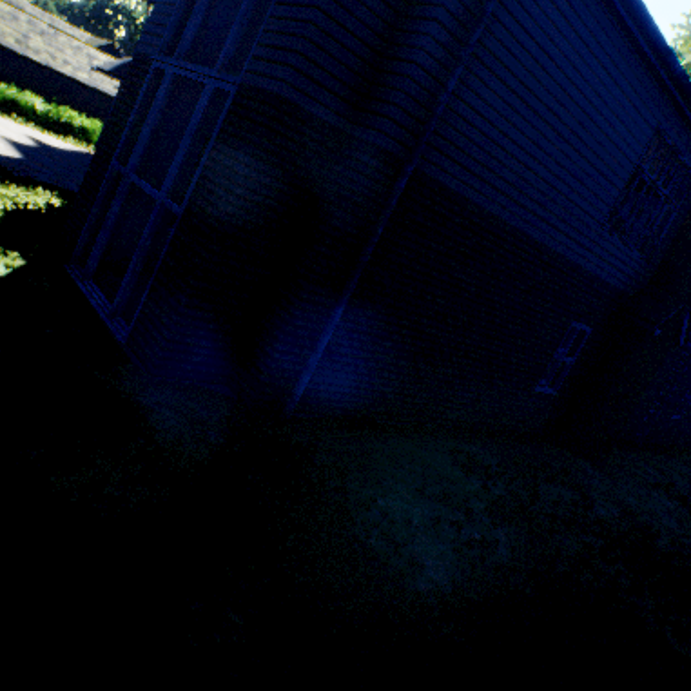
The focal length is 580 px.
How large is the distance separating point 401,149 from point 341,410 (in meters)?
3.75

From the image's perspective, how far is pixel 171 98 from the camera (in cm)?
898

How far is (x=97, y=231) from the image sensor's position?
28.5 feet

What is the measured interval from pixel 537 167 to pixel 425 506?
5146mm

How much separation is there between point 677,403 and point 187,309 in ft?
58.8

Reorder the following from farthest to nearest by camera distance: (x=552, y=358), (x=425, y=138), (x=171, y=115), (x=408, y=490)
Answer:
1. (x=552, y=358)
2. (x=171, y=115)
3. (x=408, y=490)
4. (x=425, y=138)

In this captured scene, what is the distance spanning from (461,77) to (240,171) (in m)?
2.96

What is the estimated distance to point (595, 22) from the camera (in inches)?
315

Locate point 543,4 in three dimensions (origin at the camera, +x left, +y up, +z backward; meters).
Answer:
(-2.50, 4.31, -7.13)

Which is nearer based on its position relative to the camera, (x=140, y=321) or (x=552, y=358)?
(x=140, y=321)

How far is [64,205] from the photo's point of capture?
1229 cm

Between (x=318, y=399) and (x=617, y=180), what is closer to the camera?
(x=318, y=399)

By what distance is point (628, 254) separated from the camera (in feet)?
40.5

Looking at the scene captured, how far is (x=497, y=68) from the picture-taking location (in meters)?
7.16

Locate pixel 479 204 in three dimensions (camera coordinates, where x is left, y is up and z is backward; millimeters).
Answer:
(-1873, 2016, -8290)

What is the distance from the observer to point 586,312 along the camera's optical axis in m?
12.4

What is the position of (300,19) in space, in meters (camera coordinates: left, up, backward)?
(0.48, 3.53, -5.84)

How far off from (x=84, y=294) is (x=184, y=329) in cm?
234

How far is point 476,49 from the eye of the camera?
22.2 feet

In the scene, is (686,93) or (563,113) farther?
(686,93)

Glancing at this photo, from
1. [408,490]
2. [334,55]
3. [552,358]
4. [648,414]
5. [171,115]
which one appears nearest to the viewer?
[334,55]

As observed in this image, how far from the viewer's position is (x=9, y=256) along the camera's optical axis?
806cm

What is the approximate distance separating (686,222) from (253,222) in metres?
10.9
